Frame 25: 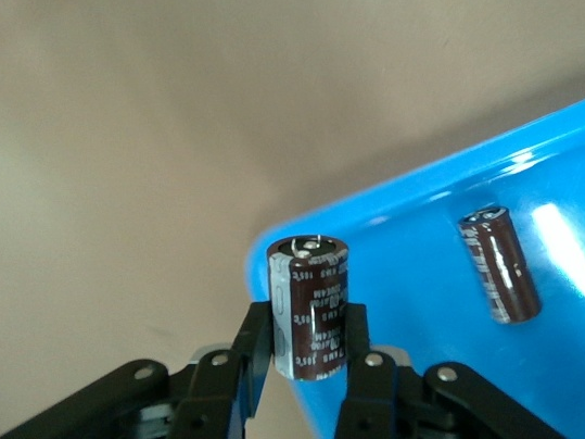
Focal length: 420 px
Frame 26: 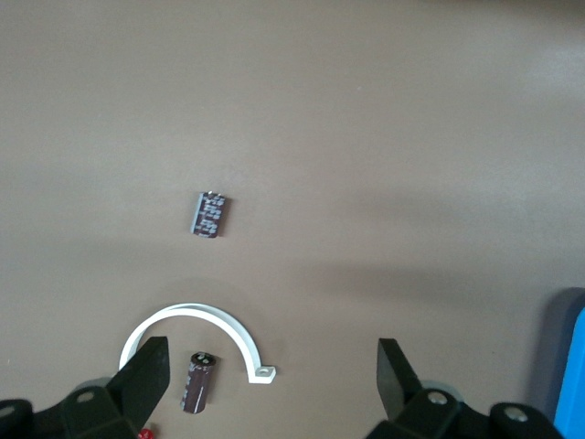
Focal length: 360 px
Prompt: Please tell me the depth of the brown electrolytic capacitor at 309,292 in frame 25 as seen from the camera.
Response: I'd estimate 143 mm.

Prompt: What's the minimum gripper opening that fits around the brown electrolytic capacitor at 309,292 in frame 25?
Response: Close to 25 mm.

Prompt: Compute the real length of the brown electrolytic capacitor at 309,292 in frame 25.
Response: I'd put the brown electrolytic capacitor at 309,292 in frame 25 at 52 mm.

